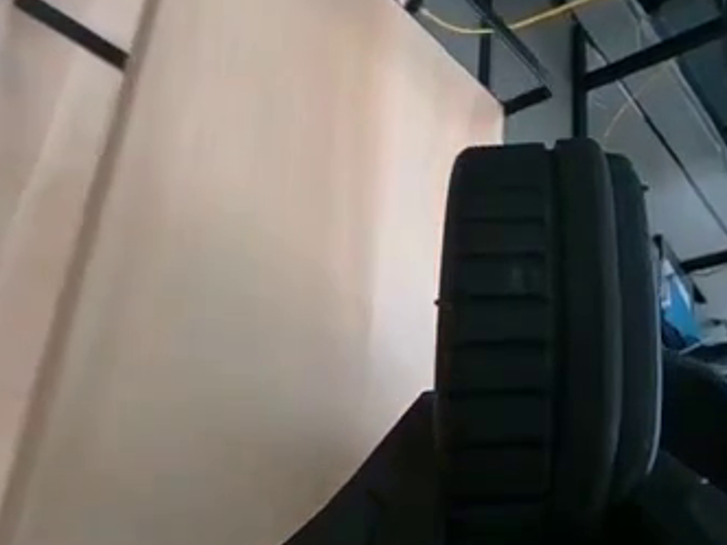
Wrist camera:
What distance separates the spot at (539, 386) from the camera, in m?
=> Its depth is about 0.076 metres.
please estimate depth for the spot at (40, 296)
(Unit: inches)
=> Estimated at 13.3 inches.
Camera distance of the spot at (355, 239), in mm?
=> I'd estimate 281 millimetres.
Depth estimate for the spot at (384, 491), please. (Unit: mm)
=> It's roughly 72 millimetres from the lens.
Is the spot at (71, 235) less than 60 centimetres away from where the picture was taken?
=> yes
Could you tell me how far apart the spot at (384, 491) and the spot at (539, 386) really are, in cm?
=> That's roughly 2.0 centimetres.
